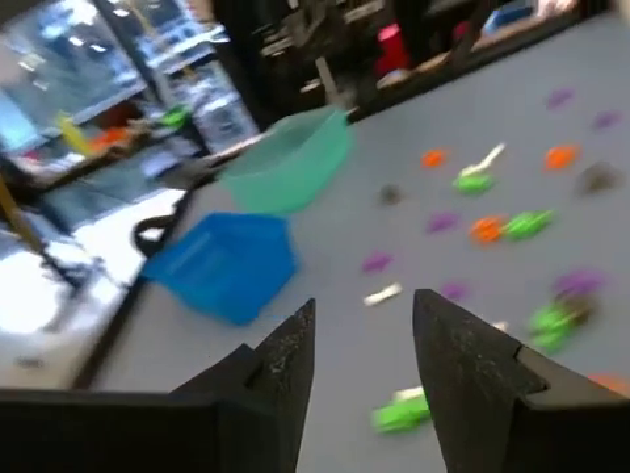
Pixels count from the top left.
3D distance between the point at (x=57, y=189) and the point at (x=420, y=225) ... 229.5 centimetres
camera proximity the point at (x=516, y=33) vs the point at (x=588, y=359) ... The point at (x=588, y=359)
distance from the point at (x=36, y=342) to the point at (x=449, y=143) ... 284.8 centimetres
depth reading for the point at (x=449, y=143) ... 52.8 centimetres
the point at (x=57, y=189) depth (from camera) ... 219.5 centimetres
additional distance the point at (x=36, y=342) beyond the point at (x=420, y=225) ... 213.1 centimetres
the point at (x=528, y=166) depth estimate ... 42.3 centimetres
